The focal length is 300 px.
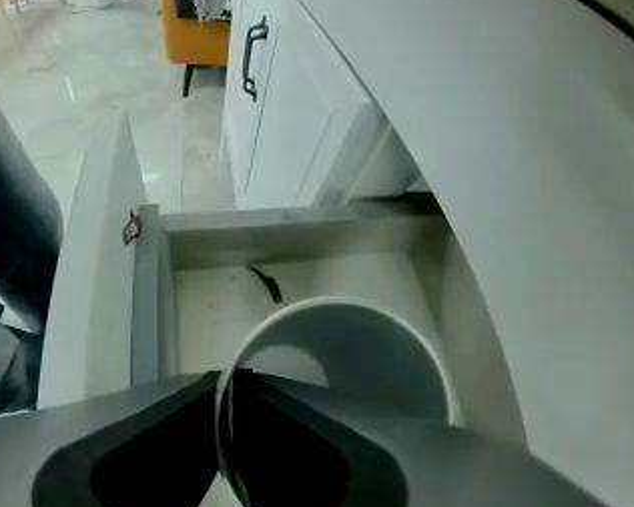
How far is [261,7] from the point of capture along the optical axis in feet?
1.18

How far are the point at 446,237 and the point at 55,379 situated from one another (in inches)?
10.21

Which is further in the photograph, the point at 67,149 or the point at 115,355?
the point at 67,149

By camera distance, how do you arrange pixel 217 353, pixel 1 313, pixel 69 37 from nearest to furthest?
pixel 217 353
pixel 1 313
pixel 69 37

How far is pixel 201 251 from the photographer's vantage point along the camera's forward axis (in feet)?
0.66

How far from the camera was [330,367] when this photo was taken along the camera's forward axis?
13.8 cm

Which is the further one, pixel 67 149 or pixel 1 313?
pixel 67 149

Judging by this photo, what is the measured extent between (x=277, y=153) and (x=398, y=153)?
0.641ft

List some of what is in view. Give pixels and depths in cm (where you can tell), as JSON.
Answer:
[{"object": "open drawer", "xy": [283, 239], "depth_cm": 21.7}, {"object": "white sink cabinet", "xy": [574, 103]}, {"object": "white paper cup", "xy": [352, 363], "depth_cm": 13.5}]

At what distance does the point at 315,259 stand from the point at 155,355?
0.530ft

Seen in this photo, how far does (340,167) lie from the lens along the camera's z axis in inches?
8.74

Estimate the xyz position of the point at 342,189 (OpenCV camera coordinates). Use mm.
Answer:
(21, -51, 242)

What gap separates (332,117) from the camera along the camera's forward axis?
0.21 metres

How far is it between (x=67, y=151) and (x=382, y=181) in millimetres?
1126

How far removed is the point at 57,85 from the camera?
0.90m

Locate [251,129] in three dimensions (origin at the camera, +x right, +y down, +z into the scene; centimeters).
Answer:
(-10.7, -21.8, 48.7)

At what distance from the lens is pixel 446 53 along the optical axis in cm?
10.9

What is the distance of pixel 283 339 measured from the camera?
128 millimetres
